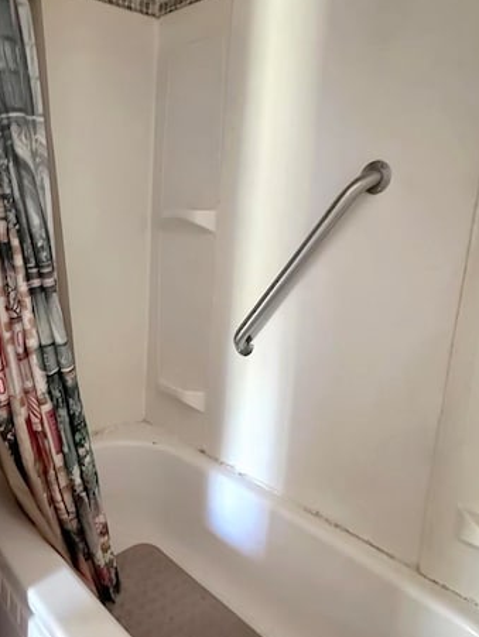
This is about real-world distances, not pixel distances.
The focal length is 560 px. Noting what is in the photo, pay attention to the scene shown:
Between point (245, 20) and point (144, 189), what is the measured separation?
2.07 feet

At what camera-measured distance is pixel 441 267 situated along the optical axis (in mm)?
1382

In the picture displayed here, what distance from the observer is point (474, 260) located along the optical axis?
1334mm

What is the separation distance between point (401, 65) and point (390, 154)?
19cm

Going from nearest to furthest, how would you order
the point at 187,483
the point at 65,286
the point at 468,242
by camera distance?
1. the point at 468,242
2. the point at 65,286
3. the point at 187,483

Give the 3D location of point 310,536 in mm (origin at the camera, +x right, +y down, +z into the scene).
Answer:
(203, 640, 1584)

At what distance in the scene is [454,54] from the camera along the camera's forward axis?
136 centimetres

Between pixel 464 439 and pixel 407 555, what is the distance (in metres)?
0.36

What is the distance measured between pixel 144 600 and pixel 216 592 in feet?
0.81

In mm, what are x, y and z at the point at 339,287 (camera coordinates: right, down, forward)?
(263, -73, 1573)

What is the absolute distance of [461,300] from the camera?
1.35 meters

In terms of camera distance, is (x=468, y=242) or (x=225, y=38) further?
(x=225, y=38)

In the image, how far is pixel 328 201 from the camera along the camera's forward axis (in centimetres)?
160

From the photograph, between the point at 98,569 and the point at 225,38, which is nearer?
the point at 98,569

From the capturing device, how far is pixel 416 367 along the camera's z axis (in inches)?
56.4

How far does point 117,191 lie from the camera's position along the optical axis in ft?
6.63

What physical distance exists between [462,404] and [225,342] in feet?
2.64

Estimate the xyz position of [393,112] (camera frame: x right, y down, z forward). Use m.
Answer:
(0.36, -0.48, 1.45)

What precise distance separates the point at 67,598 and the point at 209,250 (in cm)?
119

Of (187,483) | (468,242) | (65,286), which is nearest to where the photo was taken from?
(468,242)

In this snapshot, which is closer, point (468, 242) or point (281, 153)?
point (468, 242)

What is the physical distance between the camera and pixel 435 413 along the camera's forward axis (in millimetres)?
1399

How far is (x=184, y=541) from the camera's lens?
193 centimetres
